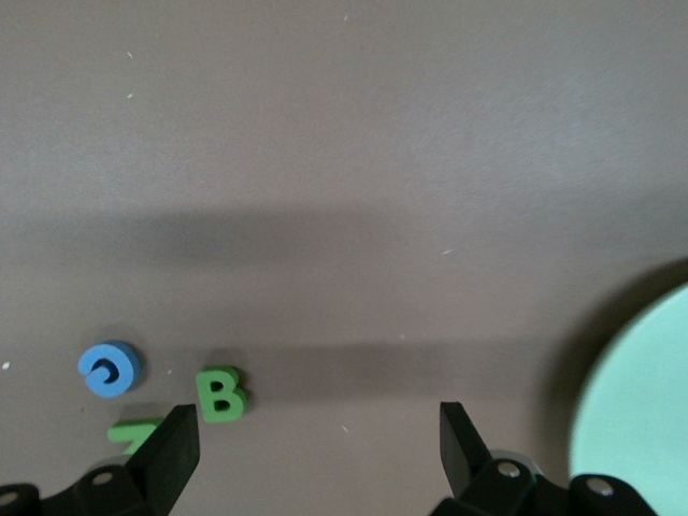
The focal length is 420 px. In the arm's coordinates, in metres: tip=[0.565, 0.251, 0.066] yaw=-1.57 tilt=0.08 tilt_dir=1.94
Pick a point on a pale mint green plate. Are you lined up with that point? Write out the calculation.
Pale mint green plate: at (629, 432)
Going straight down, the gripper lands at: (335, 347)
Gap right in the image: about 0.162 m
Gap up in the image: about -0.047 m
Image right, in the arm's axes = (cos(yaw), sin(yaw)) = (cos(-1.57), sin(-1.57)) = (0.001, -1.000)
Image up, in the arm's axes = (-sin(yaw), cos(yaw)) = (1.000, 0.001)
Move = gap right * image right + gap up * image up = 0.162 * (0.001, -1.000) + (-0.047) * (1.000, 0.001) = (-0.047, -0.162) m
Target = tip + move = (0.565, 0.251) + (-0.047, -0.162) = (0.518, 0.089) m
Length of the move = sqrt((-0.047)^2 + (-0.162)^2) = 0.169 m
Lined up (within 0.02 m)? 0.169 >= 0.02, so no
